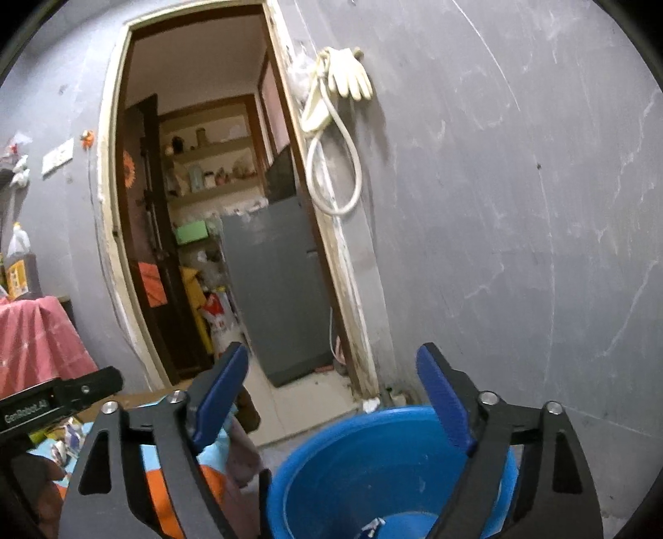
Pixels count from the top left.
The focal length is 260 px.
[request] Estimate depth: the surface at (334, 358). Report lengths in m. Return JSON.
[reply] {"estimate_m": 1.264}
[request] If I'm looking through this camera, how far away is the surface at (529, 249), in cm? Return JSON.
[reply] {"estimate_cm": 33.9}
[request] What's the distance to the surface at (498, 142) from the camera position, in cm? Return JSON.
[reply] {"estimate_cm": 32.3}
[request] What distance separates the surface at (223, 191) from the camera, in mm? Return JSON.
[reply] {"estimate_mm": 1859}
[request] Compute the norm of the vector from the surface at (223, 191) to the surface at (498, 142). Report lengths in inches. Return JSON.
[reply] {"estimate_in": 77.5}
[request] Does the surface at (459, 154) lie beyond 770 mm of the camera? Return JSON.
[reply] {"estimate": false}
